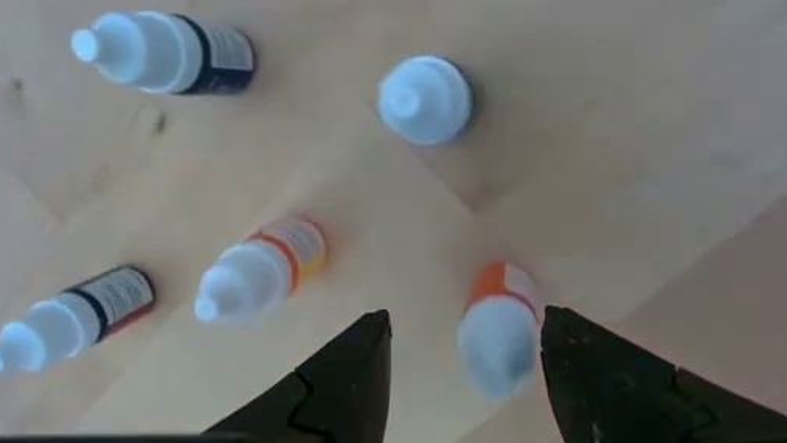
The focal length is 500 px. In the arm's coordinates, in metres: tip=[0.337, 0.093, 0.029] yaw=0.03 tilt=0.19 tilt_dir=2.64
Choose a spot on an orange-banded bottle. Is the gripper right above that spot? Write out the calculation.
Orange-banded bottle: at (500, 327)
Spot straight below the gripper: (464, 310)
Error right in the picture ≈ 0.008 m
Error up in the picture ≈ -0.001 m
Picture right, in the arm's axes = (cos(yaw), sin(yaw)) = (cos(0.03), sin(0.03)) = (1.000, 0.030)
Picture up, in the arm's axes = (-sin(yaw), cos(yaw)) = (-0.030, 1.000)
Move = error right × picture right + error up × picture up = 0.008 × (1.000, 0.030) + (-0.001) × (-0.030, 1.000) = (0.008, -0.001) m
Target = tip + move = (0.337, 0.093) + (0.008, -0.001) = (0.345, 0.092) m
Distance to move = √(0.008² + (-0.001)²) = 0.008 m
Lined up (within 0.02 m)? 0.008 < 0.02, so yes
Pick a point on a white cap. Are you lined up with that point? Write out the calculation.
White cap: at (424, 100)
Spot straight below the gripper: (464, 310)
Error right in the picture ≈ -0.007 m
Error up in the picture ≈ 0.046 m
Picture right, in the arm's axes = (cos(yaw), sin(yaw)) = (cos(0.03), sin(0.03)) = (1.000, 0.030)
Picture up, in the arm's axes = (-sin(yaw), cos(yaw)) = (-0.030, 1.000)
Move = error right × picture right + error up × picture up = -0.007 × (1.000, 0.030) + 0.046 × (-0.030, 1.000) = (-0.008, 0.046) m
Target = tip + move = (0.337, 0.093) + (-0.008, 0.046) = (0.329, 0.139) m
Distance to move = √((-0.008)² + 0.046²) = 0.047 m
Lined up (within 0.02 m)? 0.047 ≥ 0.02, so no
